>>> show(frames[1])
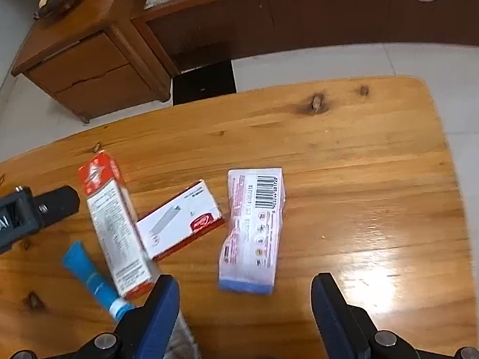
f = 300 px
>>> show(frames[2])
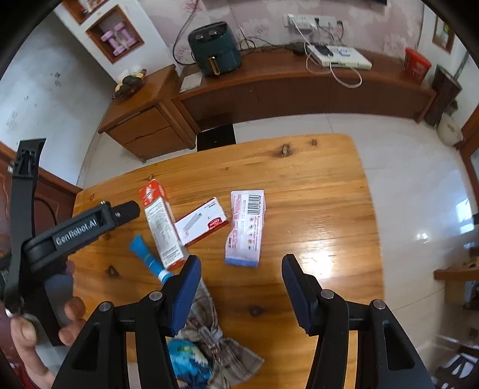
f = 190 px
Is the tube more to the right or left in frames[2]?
left
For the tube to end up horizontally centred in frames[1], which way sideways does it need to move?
right
